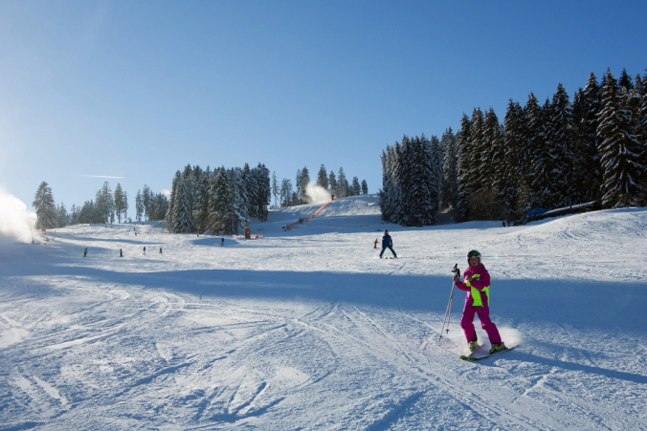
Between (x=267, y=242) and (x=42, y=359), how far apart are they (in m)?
31.7

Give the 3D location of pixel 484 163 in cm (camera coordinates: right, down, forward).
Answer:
(1988, -625, 4893)

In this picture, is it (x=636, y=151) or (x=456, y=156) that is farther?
(x=456, y=156)

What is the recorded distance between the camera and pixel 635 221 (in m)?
20.7

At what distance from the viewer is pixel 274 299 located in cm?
1140

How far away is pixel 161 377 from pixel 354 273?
10560 mm

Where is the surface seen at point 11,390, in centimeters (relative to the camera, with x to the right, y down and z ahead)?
(-410, 232, 527)

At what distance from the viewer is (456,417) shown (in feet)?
13.6

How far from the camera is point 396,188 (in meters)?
64.0

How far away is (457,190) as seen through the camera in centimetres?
5615

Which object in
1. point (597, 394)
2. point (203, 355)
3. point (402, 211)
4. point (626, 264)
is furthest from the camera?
point (402, 211)

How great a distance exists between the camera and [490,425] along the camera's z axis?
3.93 m

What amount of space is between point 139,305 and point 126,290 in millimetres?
3834

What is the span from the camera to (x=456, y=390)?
482 cm

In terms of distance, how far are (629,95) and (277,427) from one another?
4222cm

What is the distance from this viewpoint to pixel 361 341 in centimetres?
702

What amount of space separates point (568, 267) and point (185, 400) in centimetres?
1321

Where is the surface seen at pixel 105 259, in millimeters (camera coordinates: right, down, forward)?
(-17083, 3536, 31756)

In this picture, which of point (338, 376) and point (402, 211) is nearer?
point (338, 376)

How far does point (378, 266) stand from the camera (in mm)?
17222

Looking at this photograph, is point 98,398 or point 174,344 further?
point 174,344

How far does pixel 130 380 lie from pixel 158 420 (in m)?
1.51

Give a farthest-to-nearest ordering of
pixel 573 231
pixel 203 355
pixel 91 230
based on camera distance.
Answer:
pixel 91 230
pixel 573 231
pixel 203 355
